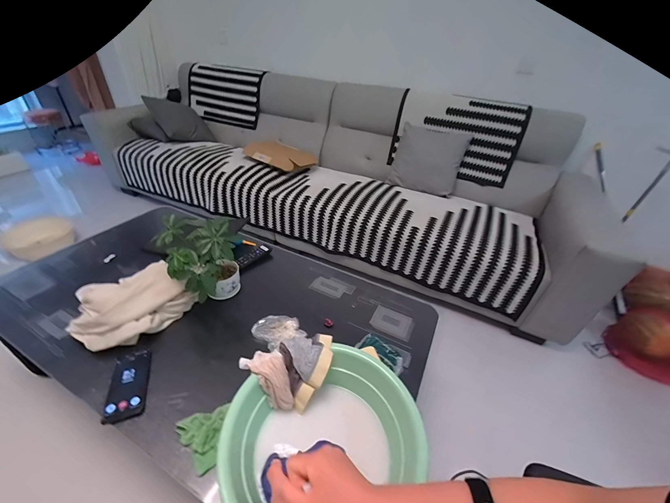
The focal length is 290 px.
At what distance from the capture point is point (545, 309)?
1.288 meters

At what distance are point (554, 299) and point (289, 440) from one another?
1.257 meters

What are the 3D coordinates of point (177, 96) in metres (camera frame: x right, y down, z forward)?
(-1.229, -1.213, 2.230)

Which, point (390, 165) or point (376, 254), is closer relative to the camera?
point (376, 254)

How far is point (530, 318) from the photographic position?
4.394ft

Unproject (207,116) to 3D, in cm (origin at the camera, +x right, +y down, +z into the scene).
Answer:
(-98.3, -103.6, 219.6)

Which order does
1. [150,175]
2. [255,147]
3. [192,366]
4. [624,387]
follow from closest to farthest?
[192,366] < [624,387] < [255,147] < [150,175]

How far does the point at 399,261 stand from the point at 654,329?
118.5cm

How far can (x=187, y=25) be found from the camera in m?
1.979

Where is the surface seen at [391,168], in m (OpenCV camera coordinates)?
(0.366, -0.536, 1.848)

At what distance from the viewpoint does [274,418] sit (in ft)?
1.921

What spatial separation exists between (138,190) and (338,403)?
2.188 metres

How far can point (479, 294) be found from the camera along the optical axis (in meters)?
1.388

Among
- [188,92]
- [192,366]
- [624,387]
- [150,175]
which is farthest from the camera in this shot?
[188,92]

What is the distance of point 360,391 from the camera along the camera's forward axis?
0.637 meters

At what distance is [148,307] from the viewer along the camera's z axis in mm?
766

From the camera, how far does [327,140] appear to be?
6.312 ft

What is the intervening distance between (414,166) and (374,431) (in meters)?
1.569

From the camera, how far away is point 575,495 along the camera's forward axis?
0.288 metres

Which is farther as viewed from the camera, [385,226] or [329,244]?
[329,244]

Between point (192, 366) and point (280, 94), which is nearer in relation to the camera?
point (192, 366)

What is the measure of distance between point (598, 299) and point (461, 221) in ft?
2.078

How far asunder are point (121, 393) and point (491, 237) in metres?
1.531
